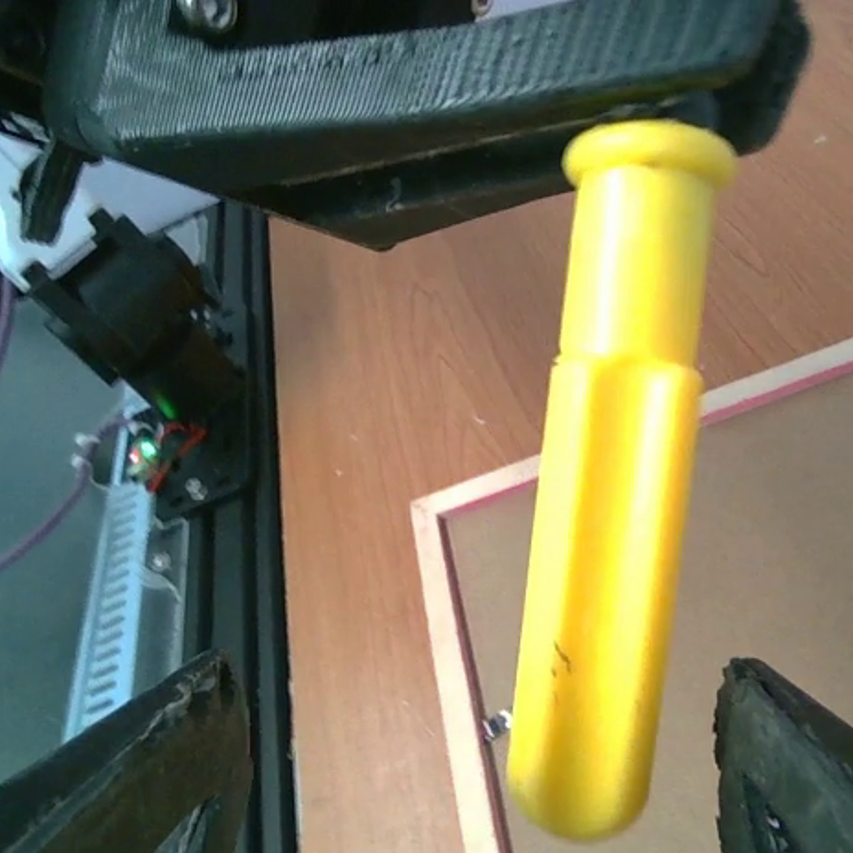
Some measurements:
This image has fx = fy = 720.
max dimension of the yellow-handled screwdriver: 0.083m
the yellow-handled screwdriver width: 0.017m
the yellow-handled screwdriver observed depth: 0.080m
